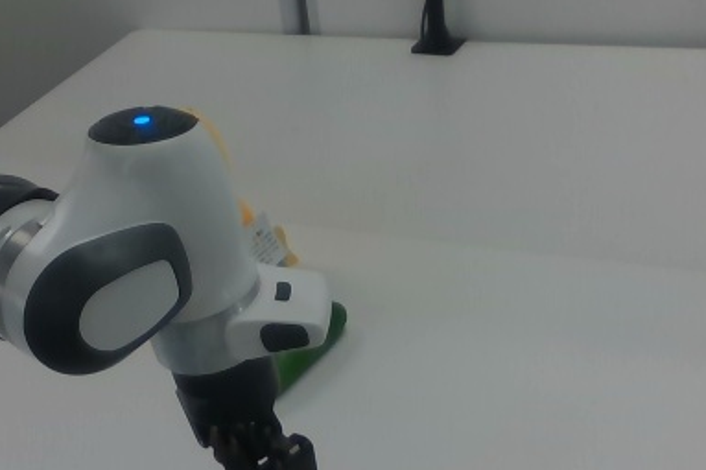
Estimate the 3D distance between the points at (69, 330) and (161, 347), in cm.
11.9
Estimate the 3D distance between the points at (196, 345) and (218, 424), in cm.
7.8
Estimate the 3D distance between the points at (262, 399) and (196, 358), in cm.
6.8
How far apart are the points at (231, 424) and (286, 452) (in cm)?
4.4
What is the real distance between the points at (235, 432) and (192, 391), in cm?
6.1
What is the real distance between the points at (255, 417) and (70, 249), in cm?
21.3
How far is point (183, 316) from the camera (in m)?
0.733
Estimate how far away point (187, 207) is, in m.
0.690
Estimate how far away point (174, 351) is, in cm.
75.5
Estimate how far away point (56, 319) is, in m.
0.649
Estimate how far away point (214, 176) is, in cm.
70.0
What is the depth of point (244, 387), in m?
0.782
